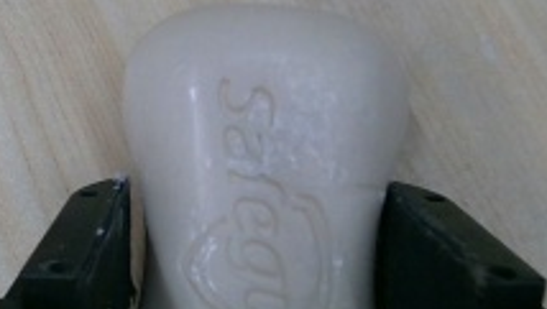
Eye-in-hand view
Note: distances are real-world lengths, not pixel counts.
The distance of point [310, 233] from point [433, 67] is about 0.07 m.
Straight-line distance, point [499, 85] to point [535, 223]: 0.03 m.
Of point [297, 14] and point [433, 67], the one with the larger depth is point [433, 67].
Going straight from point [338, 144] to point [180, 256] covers 0.03 m.
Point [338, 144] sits 0.08 m from the camera.
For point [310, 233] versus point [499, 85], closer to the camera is point [310, 233].
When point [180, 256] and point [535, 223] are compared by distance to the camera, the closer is point [180, 256].
